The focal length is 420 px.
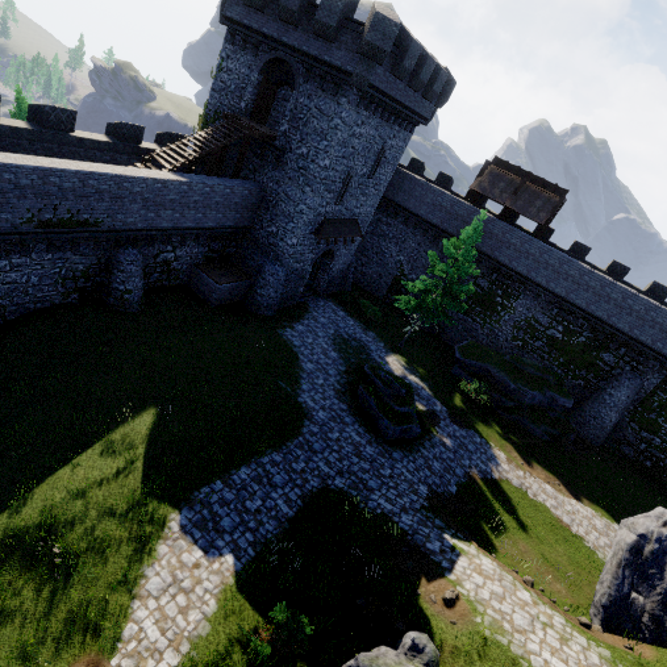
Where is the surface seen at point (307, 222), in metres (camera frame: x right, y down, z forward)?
(-1.63, -6.77, 25.33)

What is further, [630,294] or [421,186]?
[421,186]

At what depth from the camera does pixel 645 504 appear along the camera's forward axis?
27403mm

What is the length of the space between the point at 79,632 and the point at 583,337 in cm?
3290

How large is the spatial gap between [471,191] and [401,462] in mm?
23012

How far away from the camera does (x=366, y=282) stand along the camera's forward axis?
39022 mm

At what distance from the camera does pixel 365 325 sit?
31268 mm

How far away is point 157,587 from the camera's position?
11.7 m

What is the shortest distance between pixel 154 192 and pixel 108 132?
532 cm

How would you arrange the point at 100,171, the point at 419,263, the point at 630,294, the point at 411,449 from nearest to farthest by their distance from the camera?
the point at 100,171 < the point at 411,449 < the point at 630,294 < the point at 419,263

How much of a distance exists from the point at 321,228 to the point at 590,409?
23.1m

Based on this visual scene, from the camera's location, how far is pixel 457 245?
2761cm

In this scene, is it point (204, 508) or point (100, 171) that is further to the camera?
point (100, 171)

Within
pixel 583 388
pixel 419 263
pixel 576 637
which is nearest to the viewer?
pixel 576 637

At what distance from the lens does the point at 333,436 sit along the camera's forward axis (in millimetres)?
19562

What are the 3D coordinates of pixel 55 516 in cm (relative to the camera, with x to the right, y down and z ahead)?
(-835, 546, 1259)

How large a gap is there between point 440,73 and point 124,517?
91.7 ft

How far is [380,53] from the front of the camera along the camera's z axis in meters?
19.9

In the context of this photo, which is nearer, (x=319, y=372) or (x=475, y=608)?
(x=475, y=608)

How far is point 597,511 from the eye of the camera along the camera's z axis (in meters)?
24.5

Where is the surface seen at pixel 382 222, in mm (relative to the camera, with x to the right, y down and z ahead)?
(4243, -9815, 36920)

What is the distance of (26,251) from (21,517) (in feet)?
32.9

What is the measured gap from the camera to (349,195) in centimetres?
2748
